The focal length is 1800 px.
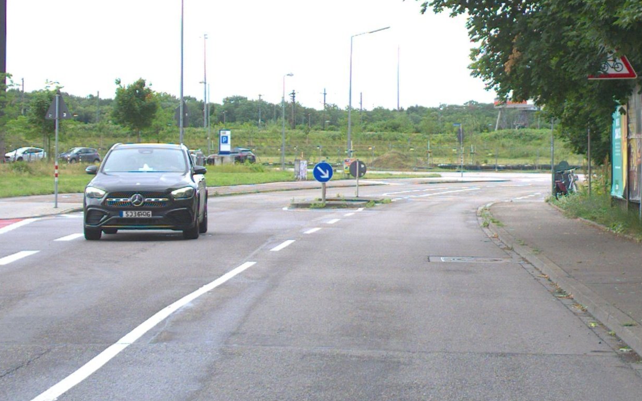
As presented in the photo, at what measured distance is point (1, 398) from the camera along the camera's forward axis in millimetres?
10628

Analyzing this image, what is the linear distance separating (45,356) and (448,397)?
3135 mm

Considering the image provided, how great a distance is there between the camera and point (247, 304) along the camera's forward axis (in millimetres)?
16545

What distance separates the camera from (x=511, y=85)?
31.5 m

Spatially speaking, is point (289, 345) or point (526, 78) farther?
point (526, 78)

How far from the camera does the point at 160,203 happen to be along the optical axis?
95.8ft

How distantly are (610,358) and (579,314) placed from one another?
11.6 feet

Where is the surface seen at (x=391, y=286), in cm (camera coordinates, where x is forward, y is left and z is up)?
(1932, -76, -92)

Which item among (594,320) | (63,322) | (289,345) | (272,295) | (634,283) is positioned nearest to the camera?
(289,345)

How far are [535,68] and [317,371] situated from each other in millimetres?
20180

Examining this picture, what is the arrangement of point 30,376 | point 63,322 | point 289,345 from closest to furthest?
1. point 30,376
2. point 289,345
3. point 63,322

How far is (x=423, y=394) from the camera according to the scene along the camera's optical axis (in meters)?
11.1

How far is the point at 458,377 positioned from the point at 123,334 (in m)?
3.25

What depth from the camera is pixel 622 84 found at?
31.3m

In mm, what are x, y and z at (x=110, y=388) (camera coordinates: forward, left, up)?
(11214, 1303, -1158)

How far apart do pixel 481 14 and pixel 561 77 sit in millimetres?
2205

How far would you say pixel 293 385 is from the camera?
37.3 ft

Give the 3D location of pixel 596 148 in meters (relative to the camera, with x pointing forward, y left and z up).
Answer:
(53.22, -8.19, 1.55)

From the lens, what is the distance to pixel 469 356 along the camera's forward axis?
43.1 feet

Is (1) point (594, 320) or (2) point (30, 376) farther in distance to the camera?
(1) point (594, 320)

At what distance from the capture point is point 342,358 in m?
12.7

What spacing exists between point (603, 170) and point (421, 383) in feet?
128
